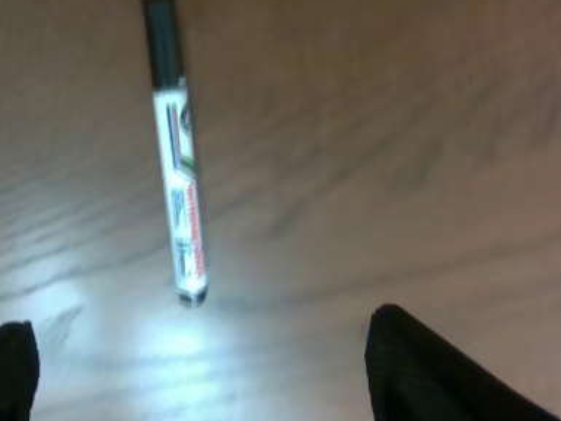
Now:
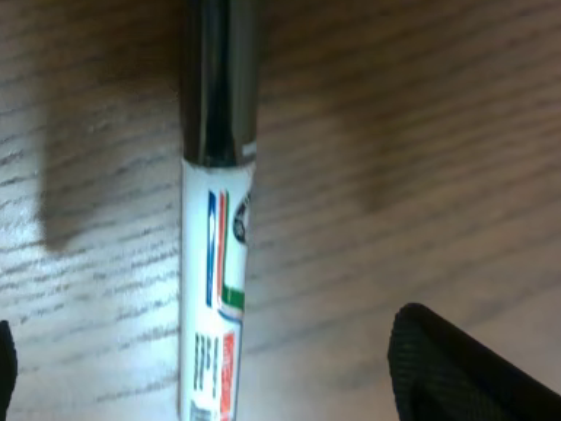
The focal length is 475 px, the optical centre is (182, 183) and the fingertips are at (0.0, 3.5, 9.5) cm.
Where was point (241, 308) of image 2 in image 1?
[194, 169]
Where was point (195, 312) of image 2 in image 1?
[169, 177]
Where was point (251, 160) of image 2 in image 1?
[184, 87]
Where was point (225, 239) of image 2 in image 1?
[177, 129]
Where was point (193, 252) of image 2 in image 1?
[162, 141]
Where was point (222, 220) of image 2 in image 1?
[174, 119]
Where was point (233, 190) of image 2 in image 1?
[178, 101]
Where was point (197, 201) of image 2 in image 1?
[161, 111]
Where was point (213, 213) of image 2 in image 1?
[169, 116]
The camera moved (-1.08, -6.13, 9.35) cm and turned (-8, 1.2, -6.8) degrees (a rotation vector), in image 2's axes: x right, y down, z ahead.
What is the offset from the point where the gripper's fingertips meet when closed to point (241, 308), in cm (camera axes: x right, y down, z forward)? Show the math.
Match in image 1: (194, 169)
Lens distortion: small
With the camera's turn undone = (194, 169) rotated by (8, -1.2, 6.8) degrees = (190, 103)
Parallax in y = 103 - 308 = -205 px
Pixels from centre = 103 - 183 = -80 px
Depth = (focal length * move down - pixels from centre * move ahead) / parallax = (475 * (-6.13) - (-80) * 9.35) / (-205) = (-2911.75 - (-748)) / (-205) = -2163.75 / (-205) = 10.6 cm
Right of the camera = (x - centre x) * depth / focal length = (241 - 182) * 10.6 / 475 = 1.3 cm
Down from the camera = (y - centre y) * depth / focal length = (308 - 183) * 10.6 / 475 = 2.8 cm
From the fingertips = (right, down, depth) - fingertips = (1.3, 2.8, 10.6) - (0.0, 3.5, 9.5) = (1.3, -0.7, 1.1) cm
Between the fingers? maybe
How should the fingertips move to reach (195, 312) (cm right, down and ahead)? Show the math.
Match in image 1: (169, 177)
Lens distortion: small
With the camera's turn undone = (169, 177) rotated by (8, -1.2, 6.8) degrees = (164, 108)
Parallax in y = 108 - 312 = -204 px
Pixels from centre = 108 - 183 = -75 px
Depth = (focal length * move down - pixels from centre * move ahead) / parallax = (475 * (-6.13) - (-75) * 9.35) / (-204) = (-2911.75 - (-701.25)) / (-204) = -2210.5 / (-204) = 10.8 cm
Right of the camera = (x - centre x) * depth / focal length = (195 - 182) * 10.8 / 475 = 0.3 cm
Down from the camera = (y - centre y) * depth / focal length = (312 - 183) * 10.8 / 475 = 2.9 cm
From the fingertips = (right, down, depth) - fingertips = (0.3, 2.9, 10.8) - (0.0, 3.5, 9.5) = (0.3, -0.6, 1.3) cm
Between the fingers? maybe
